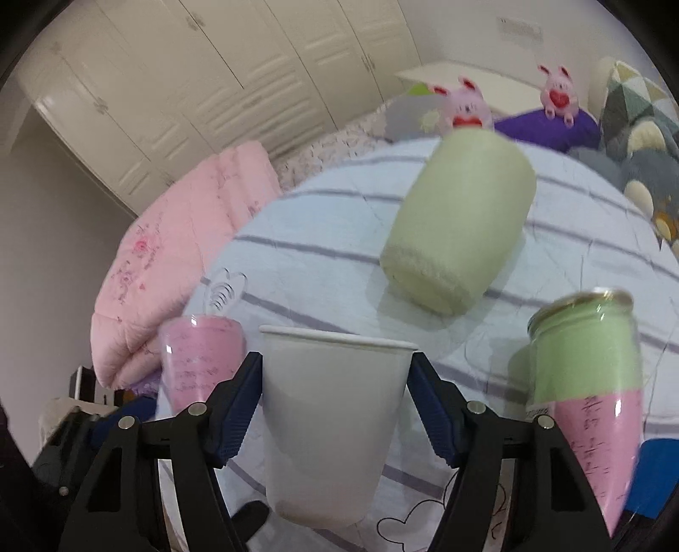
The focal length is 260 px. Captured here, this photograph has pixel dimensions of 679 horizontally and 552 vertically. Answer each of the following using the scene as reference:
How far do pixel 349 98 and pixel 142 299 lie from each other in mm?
1653

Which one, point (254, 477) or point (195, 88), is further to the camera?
point (195, 88)

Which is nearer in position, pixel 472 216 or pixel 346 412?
pixel 346 412

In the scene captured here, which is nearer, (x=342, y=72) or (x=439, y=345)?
(x=439, y=345)

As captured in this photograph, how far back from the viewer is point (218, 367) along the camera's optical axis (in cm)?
15.4

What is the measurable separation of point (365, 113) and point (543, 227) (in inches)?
70.80

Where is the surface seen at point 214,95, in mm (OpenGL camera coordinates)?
(-728, 1179, -1127)

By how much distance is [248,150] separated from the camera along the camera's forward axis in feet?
3.496

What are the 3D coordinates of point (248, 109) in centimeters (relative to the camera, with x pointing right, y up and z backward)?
(-53.8, 112.8, -127.6)

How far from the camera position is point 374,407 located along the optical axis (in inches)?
3.56

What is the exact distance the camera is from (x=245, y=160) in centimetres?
99.1

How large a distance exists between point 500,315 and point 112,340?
3.165 feet

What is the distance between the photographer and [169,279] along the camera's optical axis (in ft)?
2.089

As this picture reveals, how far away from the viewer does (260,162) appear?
38.24 inches

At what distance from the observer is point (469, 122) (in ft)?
1.150

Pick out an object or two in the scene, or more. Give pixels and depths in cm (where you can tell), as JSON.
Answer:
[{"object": "white paper cup", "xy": [335, 420], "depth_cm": 8.8}, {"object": "green-and-pink cup", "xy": [590, 390]}, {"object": "pale green cup", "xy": [458, 221], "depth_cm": 11.5}]

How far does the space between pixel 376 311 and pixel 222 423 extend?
0.410 ft

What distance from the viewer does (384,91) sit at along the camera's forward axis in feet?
4.571
